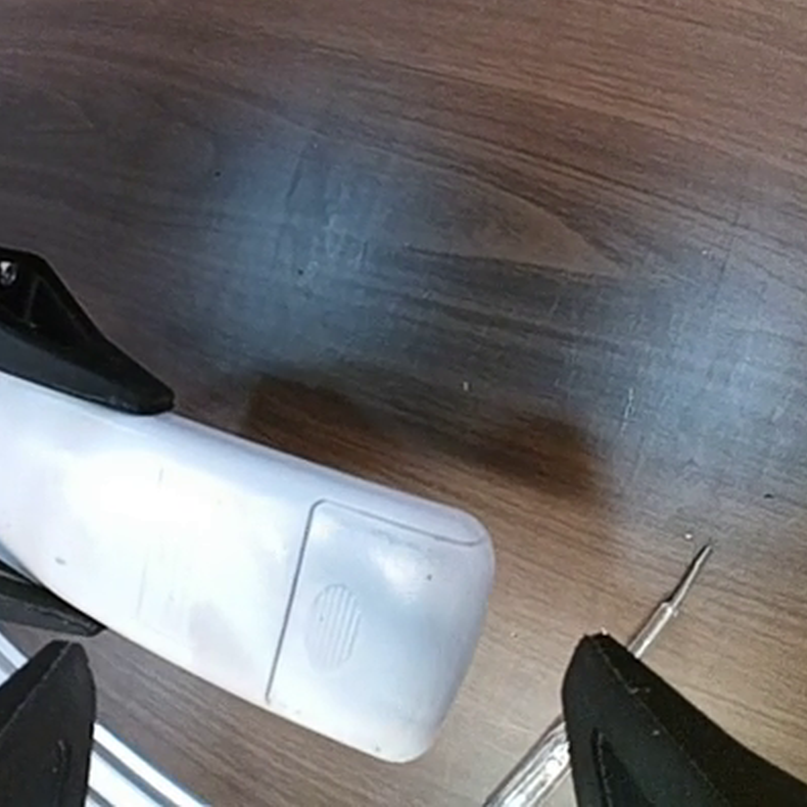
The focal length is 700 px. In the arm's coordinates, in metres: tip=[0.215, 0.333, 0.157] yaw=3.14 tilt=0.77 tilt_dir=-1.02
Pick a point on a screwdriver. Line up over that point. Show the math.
Screwdriver: pixel (538, 775)
Going straight down, the gripper lands at: (396, 644)
Error right in the picture ≈ 0.006 m
Error up in the picture ≈ -0.080 m
Picture right, in the arm's axes = (cos(yaw), sin(yaw)) = (cos(3.14), sin(3.14)) = (-1.000, 0.002)
Picture up, in the arm's axes = (-sin(yaw), cos(yaw)) = (-0.002, -1.000)
Move = error right * picture right + error up * picture up = 0.006 * (-1.000, 0.002) + (-0.080) * (-0.002, -1.000) = (-0.006, 0.080) m
Target = tip + move = (0.215, 0.333) + (-0.006, 0.080) = (0.209, 0.413) m
Length of the move = sqrt((-0.006)^2 + 0.080^2) = 0.080 m
Already lined up (within 0.02 m)? 0.080 >= 0.02, so no
